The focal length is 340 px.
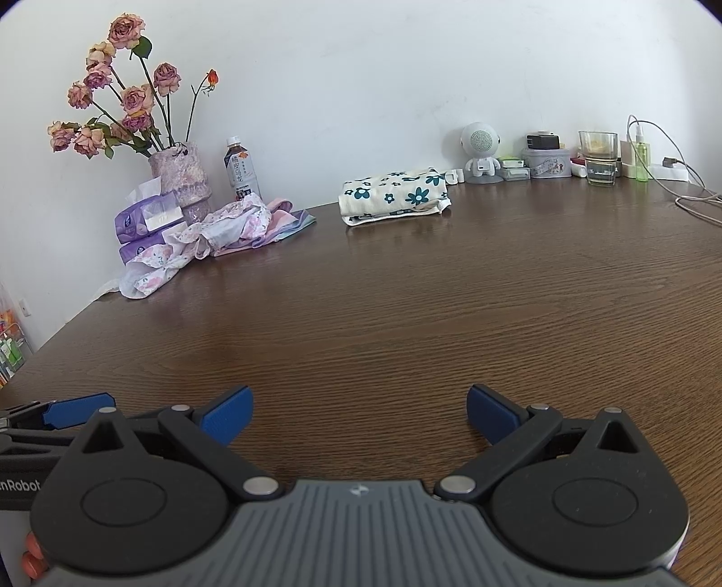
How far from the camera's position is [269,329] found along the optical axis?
27.2cm

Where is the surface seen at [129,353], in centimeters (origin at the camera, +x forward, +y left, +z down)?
(29.1, 24.4, 5.0)

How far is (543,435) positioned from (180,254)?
60.3 cm

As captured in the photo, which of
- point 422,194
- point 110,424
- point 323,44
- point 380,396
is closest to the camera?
point 110,424

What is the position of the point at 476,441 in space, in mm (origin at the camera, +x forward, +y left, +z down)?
(137, -52, 61)

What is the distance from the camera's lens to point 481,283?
0.870ft

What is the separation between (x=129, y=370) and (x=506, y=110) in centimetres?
83.7

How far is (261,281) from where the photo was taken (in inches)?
15.03

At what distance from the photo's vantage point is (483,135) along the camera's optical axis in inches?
23.79

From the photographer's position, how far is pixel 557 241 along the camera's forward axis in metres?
0.307

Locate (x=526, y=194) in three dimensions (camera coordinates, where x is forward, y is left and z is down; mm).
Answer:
(505, -283, -191)

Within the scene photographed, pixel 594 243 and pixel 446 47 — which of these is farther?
pixel 446 47

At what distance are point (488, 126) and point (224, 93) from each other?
0.613m

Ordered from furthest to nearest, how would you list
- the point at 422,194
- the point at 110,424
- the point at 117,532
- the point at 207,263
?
1. the point at 207,263
2. the point at 422,194
3. the point at 110,424
4. the point at 117,532

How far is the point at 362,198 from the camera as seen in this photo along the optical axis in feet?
1.593

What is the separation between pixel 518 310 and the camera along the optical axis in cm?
21.8

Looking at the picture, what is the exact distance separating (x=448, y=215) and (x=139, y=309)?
1.543 ft

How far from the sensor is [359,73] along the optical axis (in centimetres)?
61.6

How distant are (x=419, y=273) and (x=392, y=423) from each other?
0.175 m

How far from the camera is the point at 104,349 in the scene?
316 mm

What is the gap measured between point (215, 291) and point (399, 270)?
0.228 m

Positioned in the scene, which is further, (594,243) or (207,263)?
(207,263)

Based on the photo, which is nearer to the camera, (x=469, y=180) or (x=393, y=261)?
(x=393, y=261)
